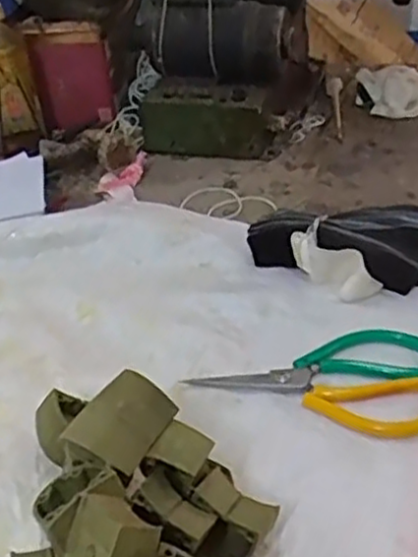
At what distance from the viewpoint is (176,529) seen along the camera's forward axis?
395mm

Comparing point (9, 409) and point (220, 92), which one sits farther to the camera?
point (220, 92)

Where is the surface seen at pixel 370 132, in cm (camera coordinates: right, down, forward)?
(19.7, -17.8, 85.0)

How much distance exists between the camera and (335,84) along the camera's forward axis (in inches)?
37.35

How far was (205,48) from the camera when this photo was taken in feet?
2.611

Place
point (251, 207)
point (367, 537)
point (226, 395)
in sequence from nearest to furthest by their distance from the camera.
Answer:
point (367, 537)
point (226, 395)
point (251, 207)

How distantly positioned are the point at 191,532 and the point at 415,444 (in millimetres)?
171

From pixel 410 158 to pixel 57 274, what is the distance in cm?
40.7

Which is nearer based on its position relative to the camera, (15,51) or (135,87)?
(15,51)

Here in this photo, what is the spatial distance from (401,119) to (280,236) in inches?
13.53

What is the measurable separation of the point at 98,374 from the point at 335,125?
477 mm

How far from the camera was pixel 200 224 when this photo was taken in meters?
0.689

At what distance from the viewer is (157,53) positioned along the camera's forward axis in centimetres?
82.0

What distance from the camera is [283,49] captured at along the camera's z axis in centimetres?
78.2

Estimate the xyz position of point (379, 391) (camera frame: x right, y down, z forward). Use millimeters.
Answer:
(125, 83, 523)

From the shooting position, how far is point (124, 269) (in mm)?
664

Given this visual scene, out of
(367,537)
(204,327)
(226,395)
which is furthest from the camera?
(204,327)

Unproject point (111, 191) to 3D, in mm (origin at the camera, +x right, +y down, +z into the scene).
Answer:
(-107, -96, 779)

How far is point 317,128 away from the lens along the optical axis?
86.3cm

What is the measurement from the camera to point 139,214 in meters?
0.700

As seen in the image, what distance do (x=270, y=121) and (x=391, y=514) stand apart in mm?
524

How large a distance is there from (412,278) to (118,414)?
0.299m

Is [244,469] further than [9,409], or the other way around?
[9,409]
